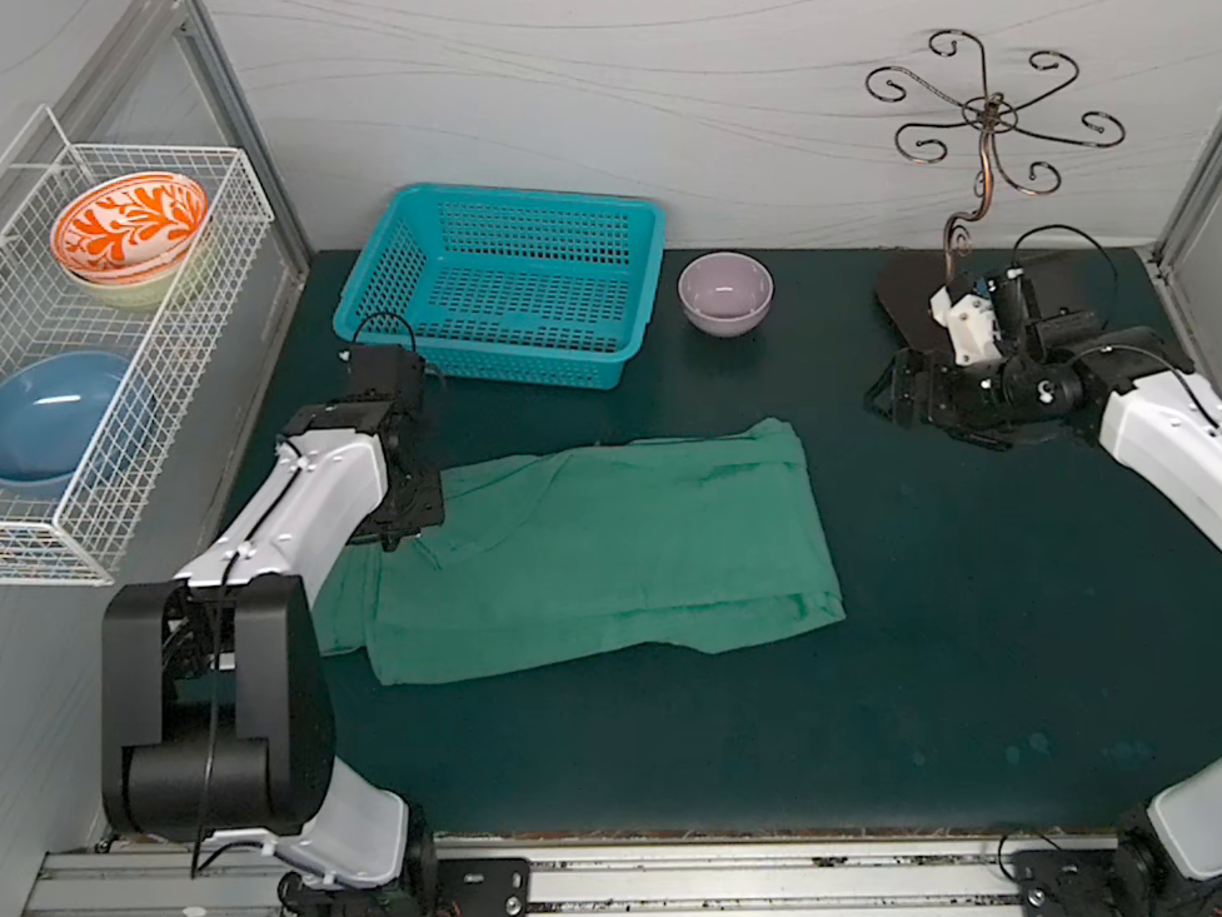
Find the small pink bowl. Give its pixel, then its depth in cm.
(724, 293), 114.5 cm
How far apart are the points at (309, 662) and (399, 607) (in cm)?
41.7
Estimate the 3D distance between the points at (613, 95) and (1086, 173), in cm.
60.4
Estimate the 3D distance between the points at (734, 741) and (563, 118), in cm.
72.0
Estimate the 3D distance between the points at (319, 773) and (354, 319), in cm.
66.3
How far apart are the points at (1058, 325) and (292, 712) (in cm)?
54.7
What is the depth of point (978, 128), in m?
0.920
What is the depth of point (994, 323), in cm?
70.8
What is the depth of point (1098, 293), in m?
0.694
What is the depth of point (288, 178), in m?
1.155
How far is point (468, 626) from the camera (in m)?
0.867
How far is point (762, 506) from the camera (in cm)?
95.8
